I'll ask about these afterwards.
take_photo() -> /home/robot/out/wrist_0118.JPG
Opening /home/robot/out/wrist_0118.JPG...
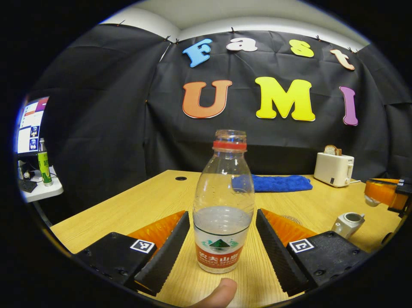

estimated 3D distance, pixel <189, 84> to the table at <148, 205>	0.791 m
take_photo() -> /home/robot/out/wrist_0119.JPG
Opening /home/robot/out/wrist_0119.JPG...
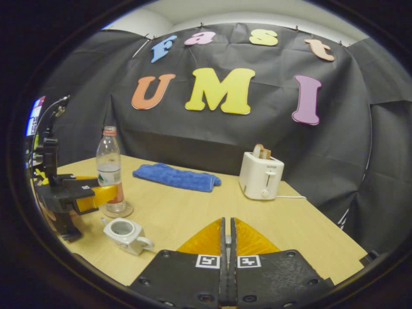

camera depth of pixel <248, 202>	0.433 m
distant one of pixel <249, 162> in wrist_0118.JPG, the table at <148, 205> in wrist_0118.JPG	pixel <249, 162> in wrist_0118.JPG
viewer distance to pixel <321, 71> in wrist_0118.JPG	0.482 m
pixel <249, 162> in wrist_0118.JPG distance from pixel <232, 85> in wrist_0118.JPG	0.515 m
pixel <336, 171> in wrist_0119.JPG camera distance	0.482 m
